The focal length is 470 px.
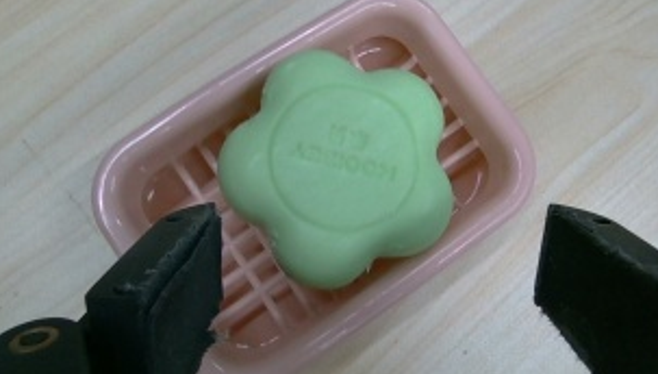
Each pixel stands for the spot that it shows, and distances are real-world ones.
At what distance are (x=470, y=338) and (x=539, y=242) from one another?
4.4 centimetres

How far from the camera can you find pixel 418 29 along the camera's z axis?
15.4cm

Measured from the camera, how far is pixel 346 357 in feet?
0.533

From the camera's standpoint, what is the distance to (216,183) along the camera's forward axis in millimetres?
158

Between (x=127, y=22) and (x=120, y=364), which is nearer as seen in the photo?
(x=120, y=364)

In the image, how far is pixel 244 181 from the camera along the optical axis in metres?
0.122

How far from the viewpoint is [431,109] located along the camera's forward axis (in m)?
0.129

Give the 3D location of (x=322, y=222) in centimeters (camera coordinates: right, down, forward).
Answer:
(-0.2, 0.9, 11.9)

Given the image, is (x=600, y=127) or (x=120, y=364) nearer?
(x=120, y=364)

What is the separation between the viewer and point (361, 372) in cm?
16.2

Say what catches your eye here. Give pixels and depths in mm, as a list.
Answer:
- green flower-shaped soap (339, 166): 121 mm
- pink soap dish (498, 140): 150 mm

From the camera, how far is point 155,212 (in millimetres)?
155

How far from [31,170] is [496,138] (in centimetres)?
16.1

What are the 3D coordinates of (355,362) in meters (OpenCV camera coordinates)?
(0.009, 0.061, 0.162)

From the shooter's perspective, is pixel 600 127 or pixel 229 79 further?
pixel 600 127

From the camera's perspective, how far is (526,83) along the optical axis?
18.4 cm

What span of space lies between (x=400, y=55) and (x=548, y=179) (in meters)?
0.073
